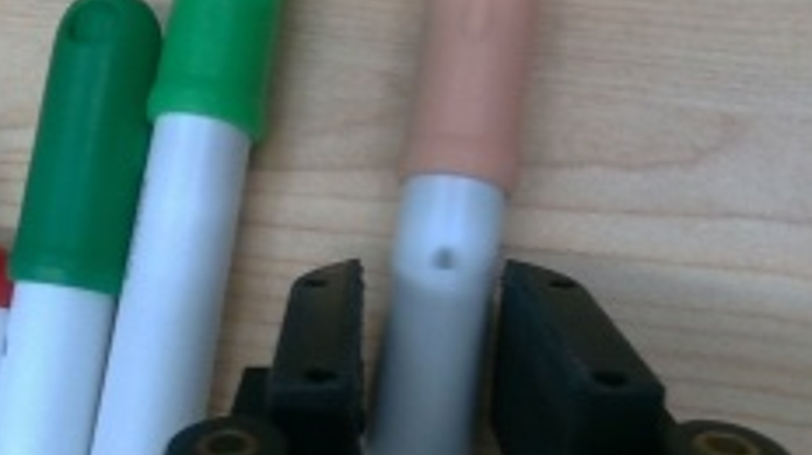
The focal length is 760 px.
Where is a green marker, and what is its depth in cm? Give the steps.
Position in the image: (211, 89)
Endpoints: (140, 202), (237, 218)
Span in the image = √((237 − 140)² + (218 − 202)²) = 98 px
Actual span ≈ 1.4 cm
Depth = focal length × actual span / span in the image = 760 × 1.4 / 98 = 10.9 cm
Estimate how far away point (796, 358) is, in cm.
10.7
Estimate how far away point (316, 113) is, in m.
0.12
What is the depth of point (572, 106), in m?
0.12
